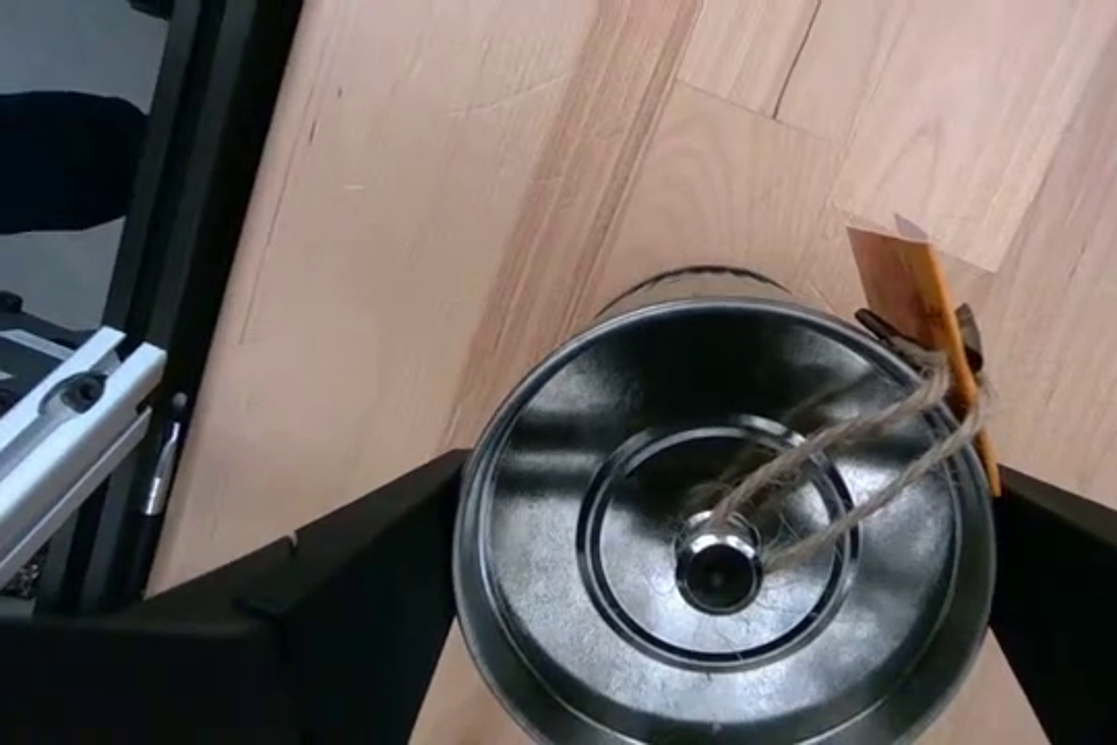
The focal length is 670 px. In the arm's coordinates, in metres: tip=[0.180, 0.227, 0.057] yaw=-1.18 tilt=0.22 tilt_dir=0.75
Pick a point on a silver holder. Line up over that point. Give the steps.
Silver holder: at (720, 508)
Spot straight below the gripper: (723, 486)
Offset right in the picture ≈ -0.001 m
Offset up in the picture ≈ 0.006 m, after correcting for the viewing angle (in raw pixels, the point is below the landing spot)
Picture right, in the arm's axes = (cos(yaw), sin(yaw)) = (cos(-1.18), sin(-1.18)) = (0.381, -0.925)
Picture up, in the arm's axes = (-sin(yaw), cos(yaw)) = (0.925, 0.381)
Move = offset right × picture right + offset up × picture up = -0.001 × (0.381, -0.925) + 0.006 × (0.925, 0.381) = (0.005, 0.003) m
Goal = tip + move = (0.180, 0.227) + (0.005, 0.003) = (0.185, 0.230) m
Distance to move = √(0.005² + 0.003²) = 0.006 m
Lined up before moving (within 0.02 m)? 0.006 < 0.02, so yes
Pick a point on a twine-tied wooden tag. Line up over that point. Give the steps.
Twine-tied wooden tag: at (923, 330)
Spot straight below the gripper: (723, 486)
Offset right in the picture ≈ 0.029 m
Offset up in the picture ≈ 0.026 m
Picture right, in the arm's axes = (cos(yaw), sin(yaw)) = (cos(-1.18), sin(-1.18)) = (0.381, -0.925)
Picture up, in the arm's axes = (-sin(yaw), cos(yaw)) = (0.925, 0.381)
Move = offset right × picture right + offset up × picture up = 0.029 × (0.381, -0.925) + 0.026 × (0.925, 0.381) = (0.035, -0.017) m
Goal = tip + move = (0.180, 0.227) + (0.035, -0.017) = (0.215, 0.210) m
Distance to move = √(0.035² + (-0.017)²) = 0.039 m
Lined up before moving (within 0.02 m)? 0.039 ≥ 0.02, so no
